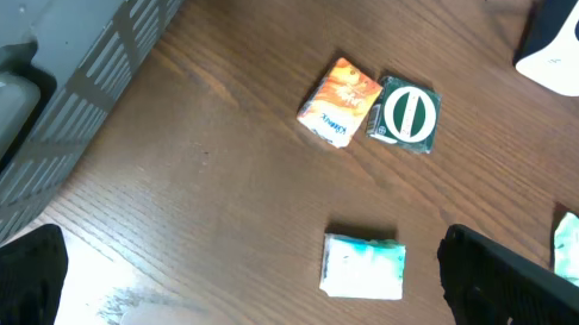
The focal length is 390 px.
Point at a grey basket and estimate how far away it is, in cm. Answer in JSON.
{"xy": [99, 14], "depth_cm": 17.6}
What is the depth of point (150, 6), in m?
0.24
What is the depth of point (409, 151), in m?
0.41
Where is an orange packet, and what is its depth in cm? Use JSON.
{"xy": [335, 110], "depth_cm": 36.9}
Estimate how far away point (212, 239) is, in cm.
36.6
